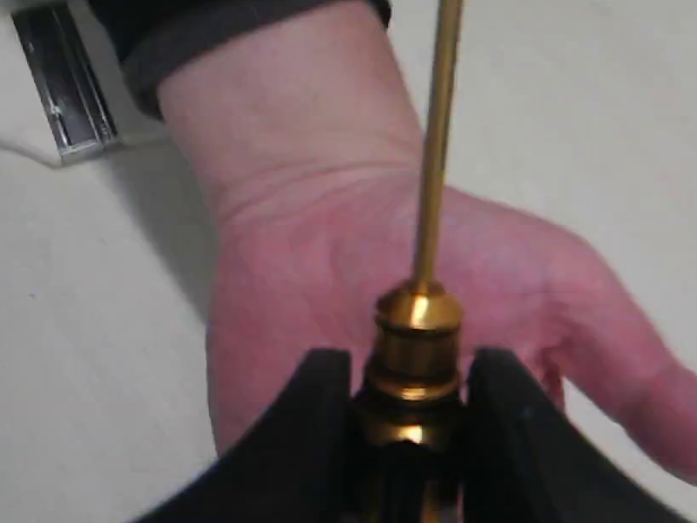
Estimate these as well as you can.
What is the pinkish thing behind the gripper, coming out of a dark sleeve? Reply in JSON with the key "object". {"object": "a person's hand"}
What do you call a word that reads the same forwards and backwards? A palindrome
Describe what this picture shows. A dark gripper holds a brass-coloured tool with a thin shaft above a person's open palm, with a pale surface behind.
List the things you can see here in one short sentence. There is a gold-coloured tool with a thin rod, dark gripper fingers, a person's hand and dark sleeve, and a shiny metal strip on a pale surface.
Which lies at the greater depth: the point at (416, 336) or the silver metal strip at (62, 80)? The silver metal strip.
